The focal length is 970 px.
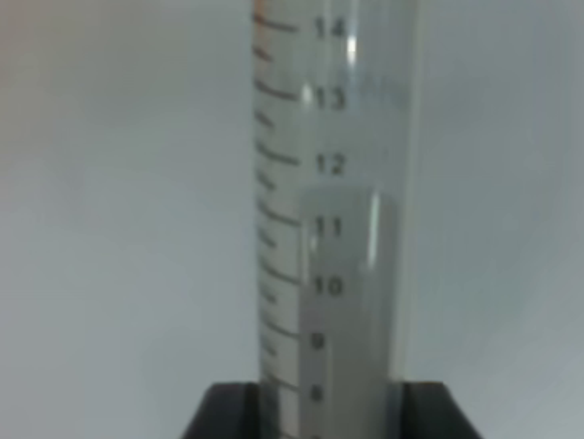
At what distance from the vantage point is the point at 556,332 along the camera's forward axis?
332mm

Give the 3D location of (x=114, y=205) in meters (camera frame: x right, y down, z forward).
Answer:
(-0.060, -0.005, 0.328)

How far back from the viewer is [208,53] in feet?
1.069

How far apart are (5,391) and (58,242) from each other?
53 millimetres

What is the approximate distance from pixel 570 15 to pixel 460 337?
114 mm

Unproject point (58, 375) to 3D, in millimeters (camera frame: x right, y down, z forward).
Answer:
(-79, 52, 330)

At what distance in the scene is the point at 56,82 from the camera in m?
0.325

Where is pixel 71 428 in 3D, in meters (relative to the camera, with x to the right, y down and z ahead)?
(-0.074, 0.070, 0.331)

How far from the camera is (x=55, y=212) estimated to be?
32.7 centimetres

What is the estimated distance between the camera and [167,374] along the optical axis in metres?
0.330

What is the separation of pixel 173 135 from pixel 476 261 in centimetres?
11.1

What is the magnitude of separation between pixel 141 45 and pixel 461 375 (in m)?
0.155

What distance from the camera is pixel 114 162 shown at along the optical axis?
12.87 inches

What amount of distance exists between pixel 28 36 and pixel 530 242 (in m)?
0.182

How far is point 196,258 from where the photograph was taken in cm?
32.9

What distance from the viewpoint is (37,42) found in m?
0.324

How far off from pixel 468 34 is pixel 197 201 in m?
0.107

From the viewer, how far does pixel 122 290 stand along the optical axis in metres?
0.329
